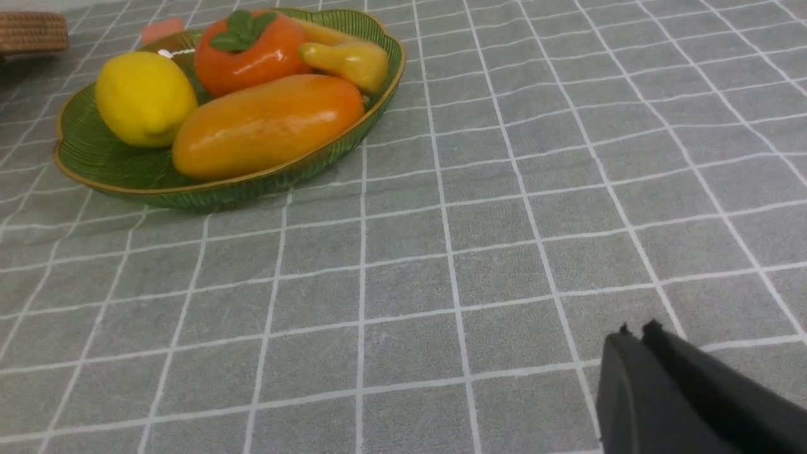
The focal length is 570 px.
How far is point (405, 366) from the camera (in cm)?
25.9
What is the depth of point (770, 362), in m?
0.235
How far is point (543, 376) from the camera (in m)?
0.246
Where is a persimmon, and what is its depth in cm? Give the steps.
Position in the image: (248, 46)
Edge pixels: (194, 62), (303, 32)
Size in the image = sqrt((303 - 194)^2 + (62 - 32)^2) = 113 px
Actual size ≈ 8.0 cm
Depth = focal length * actual size / size in the image = 570 * 8.0 / 113 = 40.4 cm
